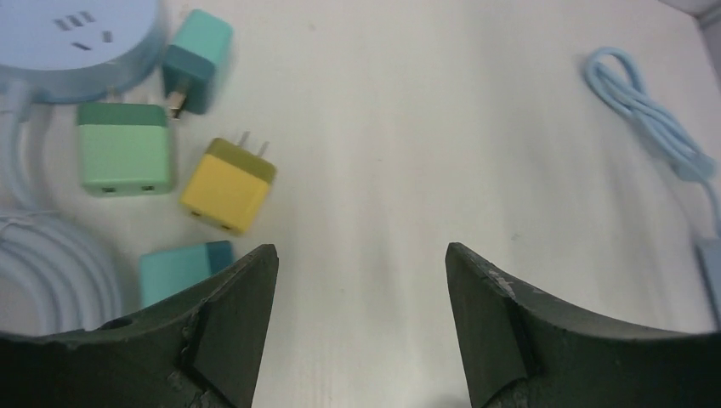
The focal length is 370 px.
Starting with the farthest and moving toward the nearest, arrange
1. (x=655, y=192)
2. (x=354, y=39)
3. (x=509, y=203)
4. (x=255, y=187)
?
(x=655, y=192)
(x=509, y=203)
(x=354, y=39)
(x=255, y=187)

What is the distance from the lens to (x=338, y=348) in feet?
0.760

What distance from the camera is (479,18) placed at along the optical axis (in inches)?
15.09

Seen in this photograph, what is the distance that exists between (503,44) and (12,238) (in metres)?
0.418

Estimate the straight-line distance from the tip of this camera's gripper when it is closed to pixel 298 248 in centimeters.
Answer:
9.9

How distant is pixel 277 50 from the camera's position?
27.3cm

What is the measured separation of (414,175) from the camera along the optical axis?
0.960 ft

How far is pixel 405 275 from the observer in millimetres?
265

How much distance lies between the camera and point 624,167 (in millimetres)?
418

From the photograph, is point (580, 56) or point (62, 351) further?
point (580, 56)

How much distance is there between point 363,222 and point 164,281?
0.131m

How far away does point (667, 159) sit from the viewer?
45.6cm

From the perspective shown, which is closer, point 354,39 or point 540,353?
point 540,353

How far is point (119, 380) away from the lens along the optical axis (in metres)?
0.054

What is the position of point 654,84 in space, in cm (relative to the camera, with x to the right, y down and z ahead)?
(39.8, -16.7, 50.3)

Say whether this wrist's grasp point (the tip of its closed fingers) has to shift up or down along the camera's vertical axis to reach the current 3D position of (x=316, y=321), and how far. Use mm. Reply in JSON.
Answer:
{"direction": "down", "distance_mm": 55}

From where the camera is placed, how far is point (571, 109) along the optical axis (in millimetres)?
406

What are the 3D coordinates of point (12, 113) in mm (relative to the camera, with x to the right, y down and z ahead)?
(-175, -45, 180)

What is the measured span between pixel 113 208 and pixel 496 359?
0.209 meters

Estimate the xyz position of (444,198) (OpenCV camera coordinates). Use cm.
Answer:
(6.3, -0.6, 29.9)

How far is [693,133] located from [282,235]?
59.3cm

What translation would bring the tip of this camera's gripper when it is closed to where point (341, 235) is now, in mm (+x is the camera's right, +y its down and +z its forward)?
(-15, 2, 104)

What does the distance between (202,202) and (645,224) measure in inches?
17.72

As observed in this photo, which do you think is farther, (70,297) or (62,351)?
(70,297)

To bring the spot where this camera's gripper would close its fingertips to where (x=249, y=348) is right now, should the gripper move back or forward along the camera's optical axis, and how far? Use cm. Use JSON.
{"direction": "back", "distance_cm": 3.7}

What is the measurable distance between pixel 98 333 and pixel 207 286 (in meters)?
0.034

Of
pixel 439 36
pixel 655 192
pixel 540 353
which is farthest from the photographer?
pixel 655 192
